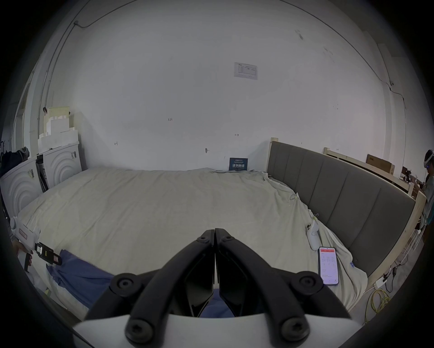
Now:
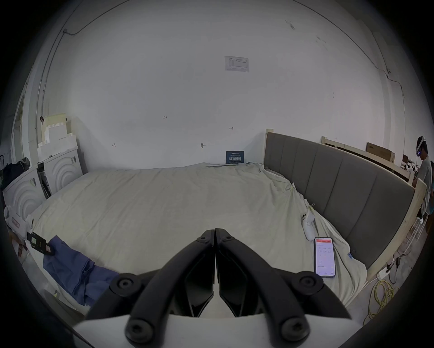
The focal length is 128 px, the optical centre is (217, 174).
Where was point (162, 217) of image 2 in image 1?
[165, 222]
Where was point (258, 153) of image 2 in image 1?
[261, 162]
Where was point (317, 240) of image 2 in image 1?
[321, 249]
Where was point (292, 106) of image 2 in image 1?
[297, 116]
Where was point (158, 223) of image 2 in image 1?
[161, 228]
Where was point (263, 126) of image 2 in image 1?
[268, 135]
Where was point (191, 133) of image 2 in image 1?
[196, 137]
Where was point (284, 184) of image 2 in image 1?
[288, 193]
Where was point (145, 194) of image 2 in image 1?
[146, 196]
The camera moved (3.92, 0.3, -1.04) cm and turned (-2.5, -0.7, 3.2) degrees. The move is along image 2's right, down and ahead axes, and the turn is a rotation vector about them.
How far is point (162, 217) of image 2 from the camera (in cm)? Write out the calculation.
Same point in image 1: (165, 222)
Lens distortion: too large to triangulate
Depth ~ 49.7 cm
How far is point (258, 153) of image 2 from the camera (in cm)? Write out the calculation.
Same point in image 1: (261, 162)
Lens distortion: small
Corrected for the turn = (261, 162) rotated by (2.5, 0.7, -3.2) degrees = (262, 154)
Parallax in x = 262 - 258 = 4 px, too small to triangulate
Depth ~ 121.5 cm
